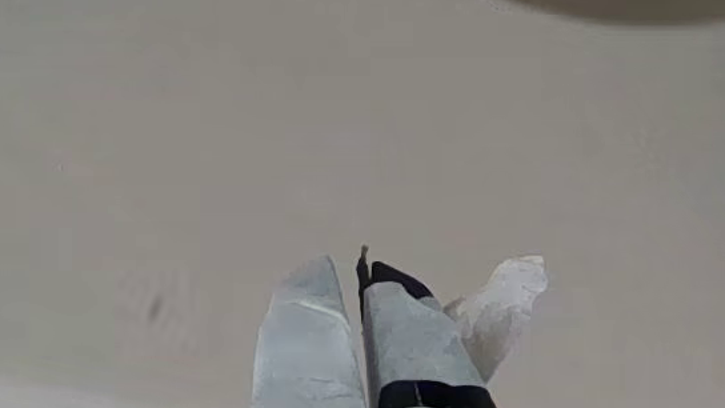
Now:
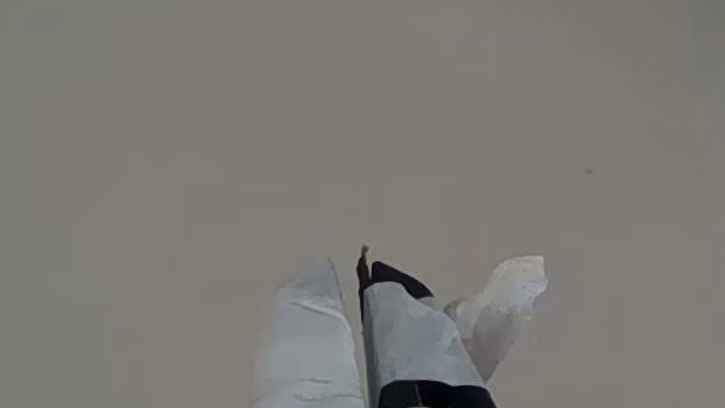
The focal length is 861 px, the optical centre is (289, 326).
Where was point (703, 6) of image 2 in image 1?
out of view
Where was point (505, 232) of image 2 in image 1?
out of view
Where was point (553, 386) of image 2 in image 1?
out of view
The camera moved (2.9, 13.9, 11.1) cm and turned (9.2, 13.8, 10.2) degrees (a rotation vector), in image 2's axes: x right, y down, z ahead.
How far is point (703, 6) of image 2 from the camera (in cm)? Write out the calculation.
Match in image 1: out of view, so can't triangulate
Estimated depth ≈ 26.0 cm
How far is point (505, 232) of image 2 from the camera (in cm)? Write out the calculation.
Match in image 1: out of view, so can't triangulate
Estimated depth ≈ 23.2 cm
